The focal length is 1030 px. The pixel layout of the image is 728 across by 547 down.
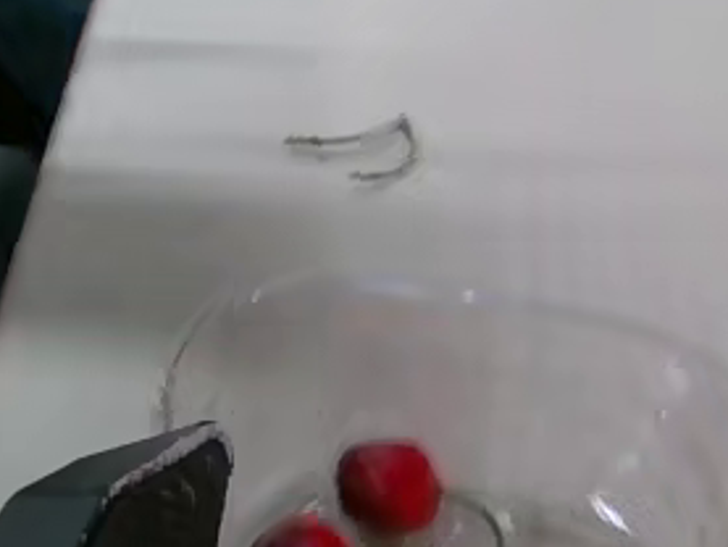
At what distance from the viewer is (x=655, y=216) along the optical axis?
400 millimetres

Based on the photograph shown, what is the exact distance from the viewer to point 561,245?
1.280ft

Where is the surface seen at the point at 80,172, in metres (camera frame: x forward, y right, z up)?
(0.424, -0.109, 0.038)

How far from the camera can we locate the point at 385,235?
0.40 metres

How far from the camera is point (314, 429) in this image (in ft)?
1.10

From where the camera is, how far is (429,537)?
1.008 ft

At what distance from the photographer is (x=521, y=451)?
32.5 cm

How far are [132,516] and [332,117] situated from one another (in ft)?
1.23

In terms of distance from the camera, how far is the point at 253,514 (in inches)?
12.37

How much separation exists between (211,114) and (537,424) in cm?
20.0

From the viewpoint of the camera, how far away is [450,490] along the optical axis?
31.7cm

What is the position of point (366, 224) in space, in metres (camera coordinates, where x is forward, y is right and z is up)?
(0.400, 0.002, 0.018)

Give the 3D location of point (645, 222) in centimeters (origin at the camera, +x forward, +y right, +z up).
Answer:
(39.9, 11.0, 2.0)

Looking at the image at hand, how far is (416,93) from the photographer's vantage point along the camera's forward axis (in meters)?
0.45

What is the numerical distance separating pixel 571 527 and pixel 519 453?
0.03 metres
